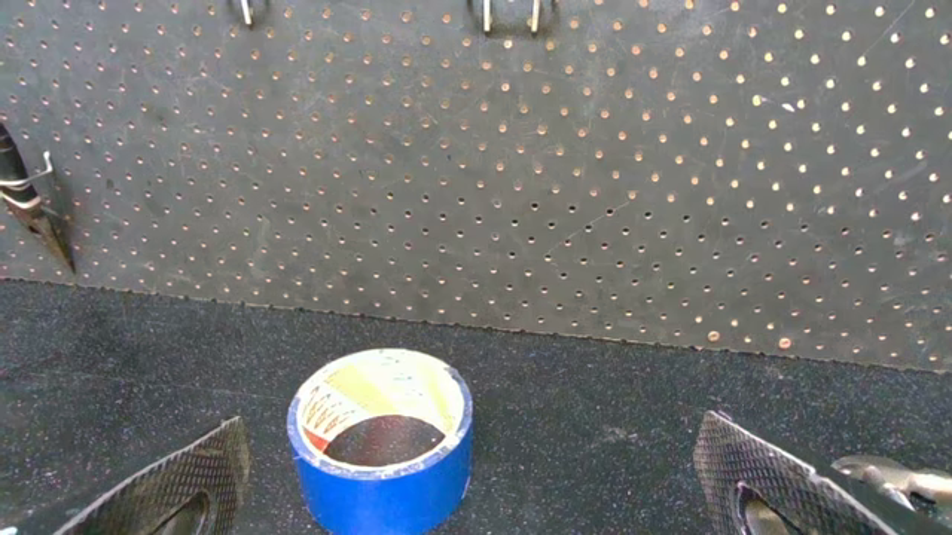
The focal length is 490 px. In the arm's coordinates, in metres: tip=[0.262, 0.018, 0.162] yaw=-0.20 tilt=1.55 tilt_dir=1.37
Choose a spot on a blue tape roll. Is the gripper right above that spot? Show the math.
Blue tape roll: pixel (383, 439)
Going straight down, the gripper lands: below the picture
Error right in the picture ≈ -0.050 m
Error up in the picture ≈ 0.124 m
Picture right, in the arm's axes = (cos(yaw), sin(yaw)) = (cos(-0.20), sin(-0.20)) = (0.980, -0.199)
Picture up, in the arm's axes = (-sin(yaw), cos(yaw)) = (0.199, 0.980)
Move = error right × picture right + error up × picture up = -0.050 × (0.980, -0.199) + 0.124 × (0.199, 0.980) = (-0.024, 0.131) m
New position = tip + move = (0.262, 0.018) + (-0.024, 0.131) = (0.238, 0.149) m
Distance to move = √((-0.024)² + 0.131²) = 0.133 m
Lined up (within 0.02 m)? 0.133 ≥ 0.02, so no
